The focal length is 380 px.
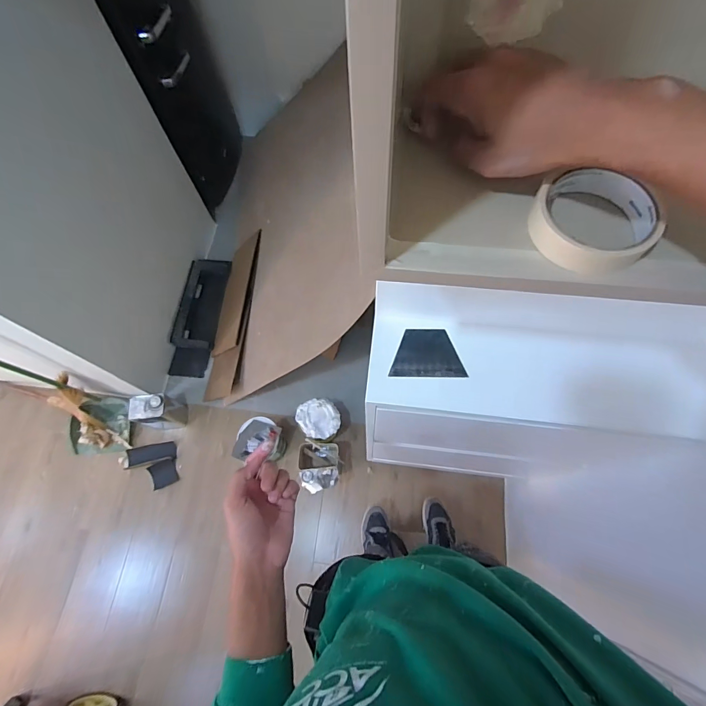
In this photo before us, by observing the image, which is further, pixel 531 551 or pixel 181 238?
pixel 181 238

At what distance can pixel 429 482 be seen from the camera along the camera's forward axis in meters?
1.714

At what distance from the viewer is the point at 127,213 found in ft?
5.744

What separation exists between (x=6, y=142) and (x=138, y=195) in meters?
0.599

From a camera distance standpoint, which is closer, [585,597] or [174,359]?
[585,597]

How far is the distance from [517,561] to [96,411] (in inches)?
76.31

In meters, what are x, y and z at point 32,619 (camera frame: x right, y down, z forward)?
(-1.314, 1.093, 1.555)

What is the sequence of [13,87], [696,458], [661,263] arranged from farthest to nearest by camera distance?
1. [13,87]
2. [696,458]
3. [661,263]

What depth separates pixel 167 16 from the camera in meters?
1.682

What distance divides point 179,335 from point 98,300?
0.394m

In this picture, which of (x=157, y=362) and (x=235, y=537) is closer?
(x=235, y=537)

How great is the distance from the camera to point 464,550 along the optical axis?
914mm

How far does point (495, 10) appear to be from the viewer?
0.945 ft

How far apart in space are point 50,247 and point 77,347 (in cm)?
40.3

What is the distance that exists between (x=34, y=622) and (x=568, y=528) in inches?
81.68

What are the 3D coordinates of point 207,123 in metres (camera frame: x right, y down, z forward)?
(-0.806, -1.268, 2.096)

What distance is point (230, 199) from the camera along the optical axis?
234.3 centimetres

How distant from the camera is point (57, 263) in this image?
1.453 m

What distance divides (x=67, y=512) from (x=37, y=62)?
1.743 metres

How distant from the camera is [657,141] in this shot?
21.7 centimetres

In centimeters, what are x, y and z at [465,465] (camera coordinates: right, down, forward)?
(41.4, 41.4, 138.8)

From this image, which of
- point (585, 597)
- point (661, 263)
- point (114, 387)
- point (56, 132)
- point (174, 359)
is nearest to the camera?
point (661, 263)

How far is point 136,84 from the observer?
158.9cm
